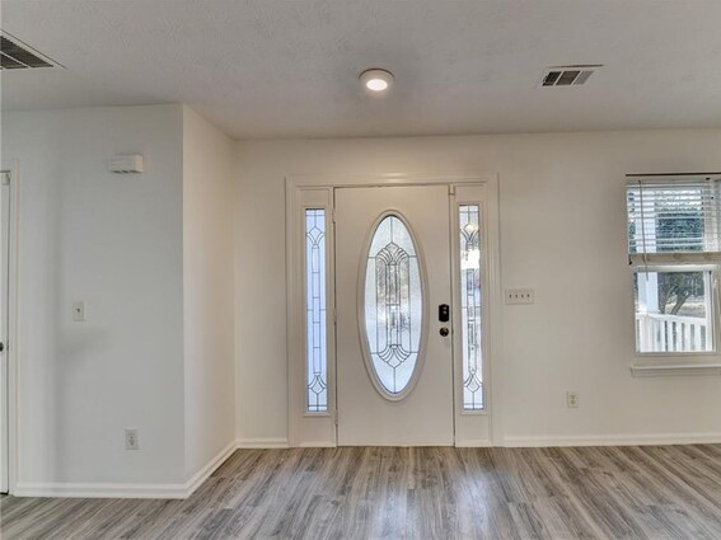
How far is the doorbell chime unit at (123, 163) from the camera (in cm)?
246.5
